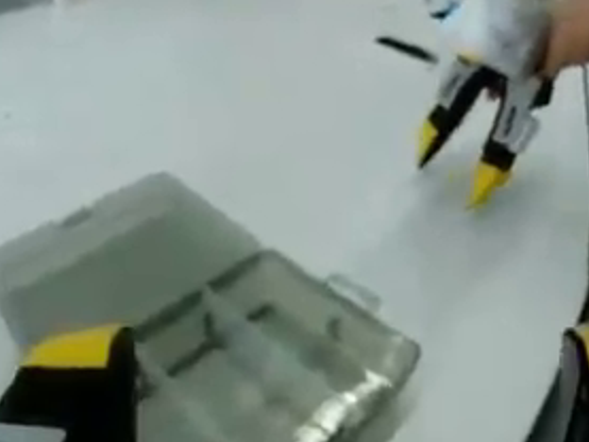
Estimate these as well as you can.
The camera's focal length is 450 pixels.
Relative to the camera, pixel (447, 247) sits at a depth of 14.0 inches.
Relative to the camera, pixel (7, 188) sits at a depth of 14.7 inches.
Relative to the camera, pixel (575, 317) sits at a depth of 11.7 inches.
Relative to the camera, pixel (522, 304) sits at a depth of 12.2 inches.
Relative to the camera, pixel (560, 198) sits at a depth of 16.2 inches.
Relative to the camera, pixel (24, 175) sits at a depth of 15.4 inches.
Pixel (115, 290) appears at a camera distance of 11.0 inches.
